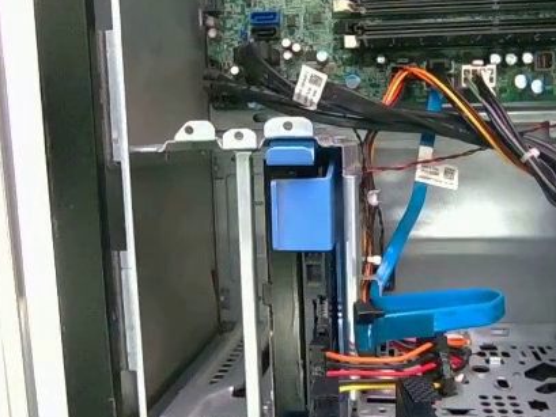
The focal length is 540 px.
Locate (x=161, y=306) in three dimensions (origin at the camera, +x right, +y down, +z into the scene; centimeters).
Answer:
(-5.5, 4.7, 26.7)

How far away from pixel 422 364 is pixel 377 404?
4.5cm

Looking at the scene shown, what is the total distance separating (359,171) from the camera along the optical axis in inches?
10.18

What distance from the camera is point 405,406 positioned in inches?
5.30

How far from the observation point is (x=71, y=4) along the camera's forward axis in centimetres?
18.3

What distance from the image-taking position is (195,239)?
32.2 centimetres

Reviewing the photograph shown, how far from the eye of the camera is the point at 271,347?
0.684ft

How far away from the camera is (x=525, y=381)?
0.917 feet

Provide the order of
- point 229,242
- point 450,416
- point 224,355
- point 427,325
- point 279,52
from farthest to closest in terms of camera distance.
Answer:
point 229,242 > point 279,52 > point 224,355 > point 450,416 > point 427,325

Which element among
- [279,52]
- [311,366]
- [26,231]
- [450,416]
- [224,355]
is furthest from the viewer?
[26,231]

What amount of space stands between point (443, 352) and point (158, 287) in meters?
0.137

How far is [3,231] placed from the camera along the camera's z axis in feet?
1.327

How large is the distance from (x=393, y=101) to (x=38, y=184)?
25.8 centimetres

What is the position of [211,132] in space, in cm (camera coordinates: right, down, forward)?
(-2.3, -2.7, 19.5)

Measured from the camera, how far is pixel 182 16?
0.977ft

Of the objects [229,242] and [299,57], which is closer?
[299,57]

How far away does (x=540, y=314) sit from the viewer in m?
0.332

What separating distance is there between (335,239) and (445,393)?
72 millimetres

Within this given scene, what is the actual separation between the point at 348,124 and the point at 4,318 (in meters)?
0.301

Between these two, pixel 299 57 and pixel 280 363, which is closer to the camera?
pixel 280 363

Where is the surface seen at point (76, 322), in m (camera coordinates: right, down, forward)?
(-0.070, 0.040, 0.199)

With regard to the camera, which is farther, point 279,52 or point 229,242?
point 229,242

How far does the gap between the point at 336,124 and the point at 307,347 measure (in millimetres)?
115
